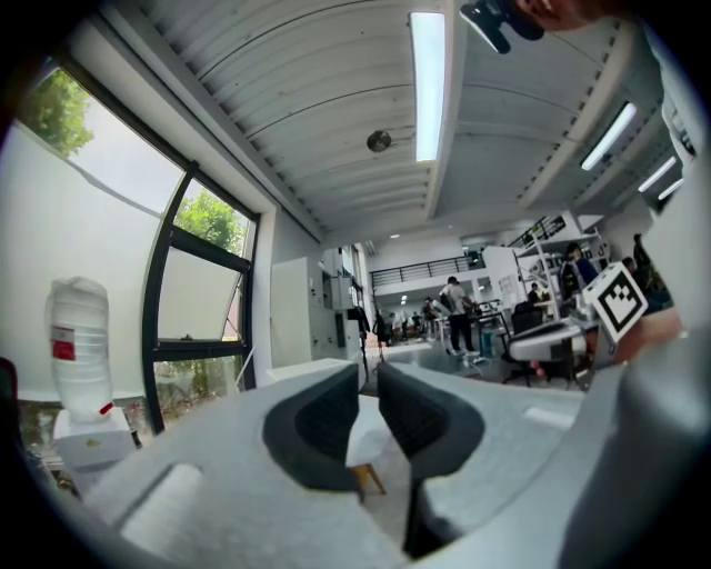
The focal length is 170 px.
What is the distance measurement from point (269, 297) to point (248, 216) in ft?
3.262

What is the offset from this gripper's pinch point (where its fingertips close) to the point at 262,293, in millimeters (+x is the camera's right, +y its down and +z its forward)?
(-977, 60, 1357)

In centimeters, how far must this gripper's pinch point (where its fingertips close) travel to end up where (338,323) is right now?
184.7

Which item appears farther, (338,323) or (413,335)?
(413,335)

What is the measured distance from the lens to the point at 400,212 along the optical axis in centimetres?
254.6

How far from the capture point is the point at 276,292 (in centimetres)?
144.0

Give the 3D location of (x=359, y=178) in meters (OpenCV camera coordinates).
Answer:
(-0.054, -1.231, 1.807)

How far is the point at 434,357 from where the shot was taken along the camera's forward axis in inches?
121.33

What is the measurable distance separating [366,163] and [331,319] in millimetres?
1738

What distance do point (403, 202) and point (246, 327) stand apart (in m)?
2.515

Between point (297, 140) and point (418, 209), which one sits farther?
point (418, 209)

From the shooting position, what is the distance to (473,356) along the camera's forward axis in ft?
8.270

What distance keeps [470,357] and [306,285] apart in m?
2.919

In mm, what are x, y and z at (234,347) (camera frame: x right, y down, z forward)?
(-1132, 573, 1211)

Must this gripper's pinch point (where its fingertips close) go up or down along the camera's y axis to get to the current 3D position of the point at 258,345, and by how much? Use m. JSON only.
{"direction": "down", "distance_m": 0.531}

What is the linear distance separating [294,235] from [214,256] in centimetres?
104.5

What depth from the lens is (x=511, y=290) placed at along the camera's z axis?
16.492ft

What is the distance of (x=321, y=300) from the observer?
1.605 meters

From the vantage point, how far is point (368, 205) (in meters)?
2.309

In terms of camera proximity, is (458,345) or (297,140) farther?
(458,345)

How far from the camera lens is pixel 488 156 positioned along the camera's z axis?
1468 millimetres

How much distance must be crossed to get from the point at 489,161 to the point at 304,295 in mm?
2639

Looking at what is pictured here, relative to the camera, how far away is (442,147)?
1.256 meters

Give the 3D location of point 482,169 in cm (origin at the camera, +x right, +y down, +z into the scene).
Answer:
(155.0, -147.5, 167.9)

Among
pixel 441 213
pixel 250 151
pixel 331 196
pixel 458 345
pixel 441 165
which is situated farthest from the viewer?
pixel 458 345

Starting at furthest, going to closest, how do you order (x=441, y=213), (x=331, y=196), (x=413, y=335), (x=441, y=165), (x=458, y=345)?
1. (x=413, y=335)
2. (x=458, y=345)
3. (x=441, y=213)
4. (x=331, y=196)
5. (x=441, y=165)

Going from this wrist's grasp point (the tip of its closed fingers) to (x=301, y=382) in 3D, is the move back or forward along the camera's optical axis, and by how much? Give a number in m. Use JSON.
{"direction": "back", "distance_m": 0.036}
